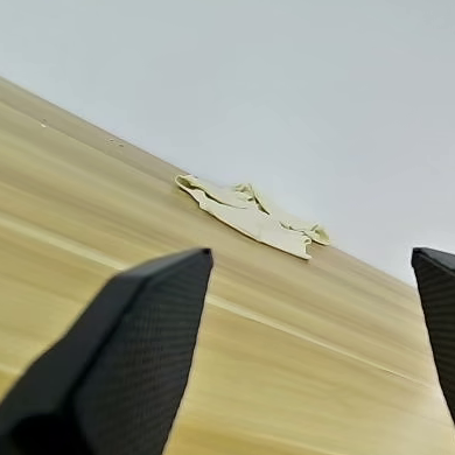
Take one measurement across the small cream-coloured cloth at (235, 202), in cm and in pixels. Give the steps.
True size ~ 23.3 cm
Endpoints: (187, 175), (308, 244)
Size in pixels = sqrt((308 - 187)**2 + (244 - 175)**2) = 139 px
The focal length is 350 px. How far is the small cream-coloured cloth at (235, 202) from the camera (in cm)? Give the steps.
Depth = focal length * true size / size in pixels = 350 * 23.3 / 139 = 58.7 cm
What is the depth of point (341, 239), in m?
0.687
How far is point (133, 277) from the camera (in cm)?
6.9
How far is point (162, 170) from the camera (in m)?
0.538
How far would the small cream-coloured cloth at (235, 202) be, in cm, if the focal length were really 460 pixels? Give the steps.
Depth = focal length * true size / size in pixels = 460 * 23.3 / 139 = 77.1 cm
